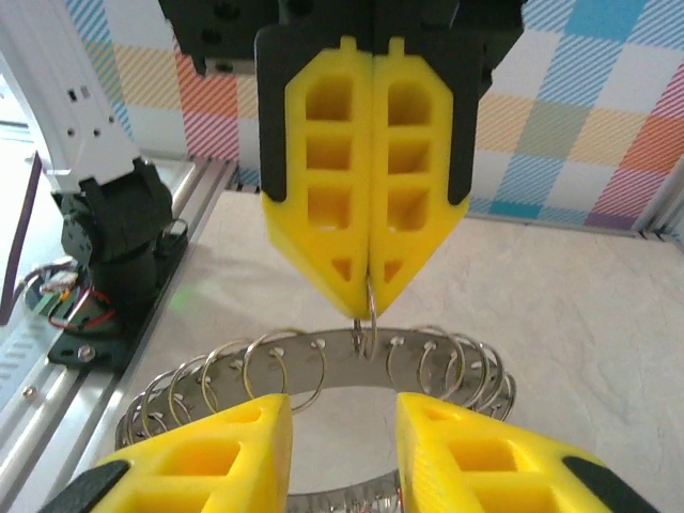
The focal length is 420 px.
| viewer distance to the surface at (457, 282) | 52.5 centimetres |
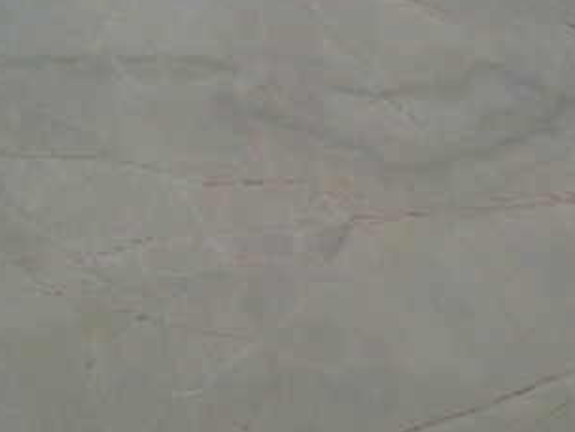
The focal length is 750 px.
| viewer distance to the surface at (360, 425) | 15.0 centimetres |
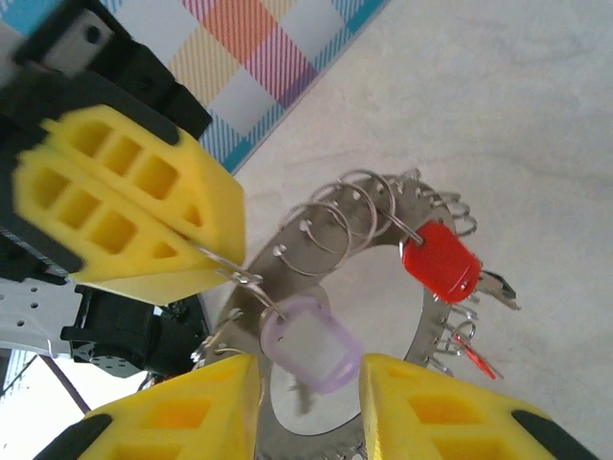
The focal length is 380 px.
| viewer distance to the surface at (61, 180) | 10.7 centimetres |
